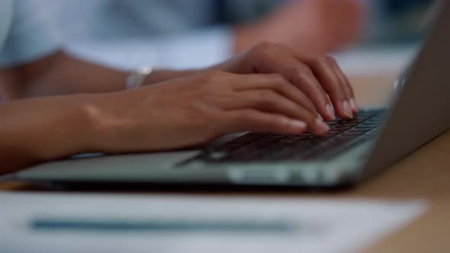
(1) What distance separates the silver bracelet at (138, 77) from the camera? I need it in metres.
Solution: 1.025
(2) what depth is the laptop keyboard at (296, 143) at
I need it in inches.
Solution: 26.0
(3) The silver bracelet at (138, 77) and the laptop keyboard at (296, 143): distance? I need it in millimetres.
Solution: 391
